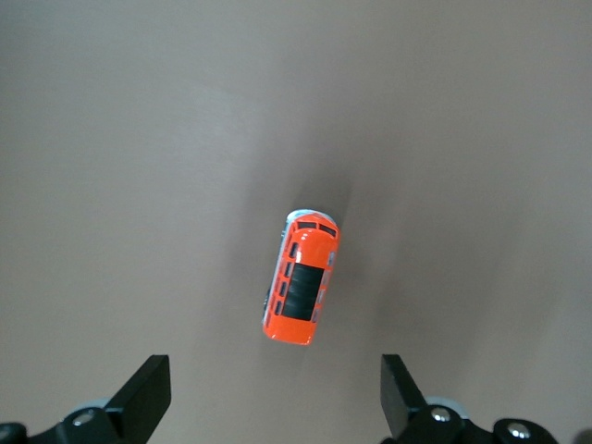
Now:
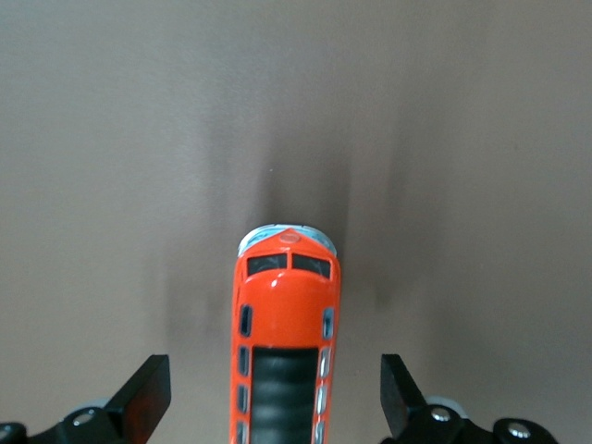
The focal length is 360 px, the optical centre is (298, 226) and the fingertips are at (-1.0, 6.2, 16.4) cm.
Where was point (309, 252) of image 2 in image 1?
[327, 225]
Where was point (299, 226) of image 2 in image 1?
[320, 212]
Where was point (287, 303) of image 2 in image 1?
[314, 245]
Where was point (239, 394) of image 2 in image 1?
[281, 286]
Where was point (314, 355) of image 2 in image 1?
[322, 272]
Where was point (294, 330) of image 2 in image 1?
[314, 258]
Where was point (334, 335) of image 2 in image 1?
[332, 267]
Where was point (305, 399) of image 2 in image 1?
[313, 293]
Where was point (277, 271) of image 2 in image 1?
[311, 229]
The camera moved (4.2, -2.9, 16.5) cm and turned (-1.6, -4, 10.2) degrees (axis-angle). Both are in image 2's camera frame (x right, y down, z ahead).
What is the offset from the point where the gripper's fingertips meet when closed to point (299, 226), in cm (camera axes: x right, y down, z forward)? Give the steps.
Same point in image 1: (320, 212)
Lens distortion: small
Without the rotation = (320, 212) rotated by (1.6, 4, -10.2) degrees = (342, 196)
Shift in x = 342 − 299 = 43 px
Pixels from centre = 342 − 298 = 44 px
Depth = (focal length × move right − pixels from centre × move ahead) / shift = (360 × 4.2 − 44 × 16.5) / 43 = (1512 − 726) / 43 = 786 / 43 = 18.3 cm
Right of the camera = (x − centre x) × depth / focal length = (299 − 298) × 18.3 / 360 = 0.1 cm
Down from the camera = (y − centre y) × depth / focal length = (226 − 226) × 18.3 / 360 = 0.0 cm
Offset = (right, down, depth) − fingertips = (0.1, 0.0, 18.3) − (-1.0, 6.2, 16.4) = (1.1, -6.2, 1.9) cm
Between the fingers? no
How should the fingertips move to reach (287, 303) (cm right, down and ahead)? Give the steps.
Same point in image 1: (314, 245)
Lens distortion: small
Without the rotation = (314, 245) rotated by (1.6, 4, -10.2) degrees = (341, 230)
Shift in y = 230 − 303 = -73 px
Pixels from centre = 230 − 226 = 4 px
Depth = (focal length × move down − pixels from centre × move ahead) / shift = (360 × (-2.9) − 4 × 16.5) / (-73) = (-1044 − 66) / (-73) = -1110 / (-73) = 15.2 cm
Right of the camera = (x − centre x) × depth / focal length = (287 − 298) × 15.2 / 360 = -0.5 cm
Down from the camera = (y − centre y) × depth / focal length = (303 − 226) × 15.2 / 360 = 3.3 cm
Offset = (right, down, depth) − fingertips = (-0.5, 3.3, 15.2) − (-1.0, 6.2, 16.4) = (0.5, -2.9, -1.2) cm
Between the fingers? no
